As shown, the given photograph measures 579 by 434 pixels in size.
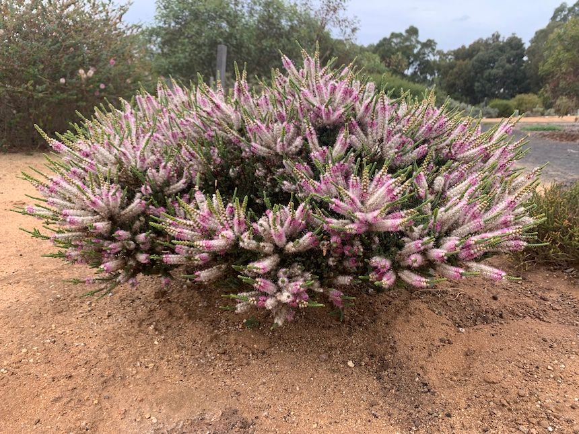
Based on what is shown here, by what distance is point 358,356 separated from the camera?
2.63 meters

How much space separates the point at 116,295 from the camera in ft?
11.0

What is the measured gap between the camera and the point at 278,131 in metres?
2.49

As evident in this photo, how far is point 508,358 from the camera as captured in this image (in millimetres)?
2607

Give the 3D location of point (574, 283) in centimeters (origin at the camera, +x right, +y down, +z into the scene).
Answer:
(251, 59, 364)

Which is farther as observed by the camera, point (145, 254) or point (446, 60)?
point (446, 60)

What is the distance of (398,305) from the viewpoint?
3.14 m

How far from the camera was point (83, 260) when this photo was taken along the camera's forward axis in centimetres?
262

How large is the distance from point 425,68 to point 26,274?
6186 centimetres

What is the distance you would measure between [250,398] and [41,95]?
8762mm

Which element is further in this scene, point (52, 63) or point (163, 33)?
point (163, 33)

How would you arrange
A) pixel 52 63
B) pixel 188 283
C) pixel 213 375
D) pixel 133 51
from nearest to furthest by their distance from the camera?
pixel 213 375 → pixel 188 283 → pixel 52 63 → pixel 133 51

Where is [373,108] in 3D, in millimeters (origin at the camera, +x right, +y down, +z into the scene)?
(507, -656, 2508)

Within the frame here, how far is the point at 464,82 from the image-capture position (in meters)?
52.2

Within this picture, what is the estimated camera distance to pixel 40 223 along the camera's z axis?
5.30 m

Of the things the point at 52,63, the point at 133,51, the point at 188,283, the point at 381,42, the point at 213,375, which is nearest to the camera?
the point at 213,375

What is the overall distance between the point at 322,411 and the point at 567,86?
30.6m

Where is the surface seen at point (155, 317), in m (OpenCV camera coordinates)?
(-0.98, 0.73, 3.01)

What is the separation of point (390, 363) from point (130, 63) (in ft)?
33.4

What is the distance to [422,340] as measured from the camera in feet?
9.12

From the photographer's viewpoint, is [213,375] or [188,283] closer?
[213,375]

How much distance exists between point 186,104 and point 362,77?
4.52 feet

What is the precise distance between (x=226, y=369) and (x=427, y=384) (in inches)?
47.1
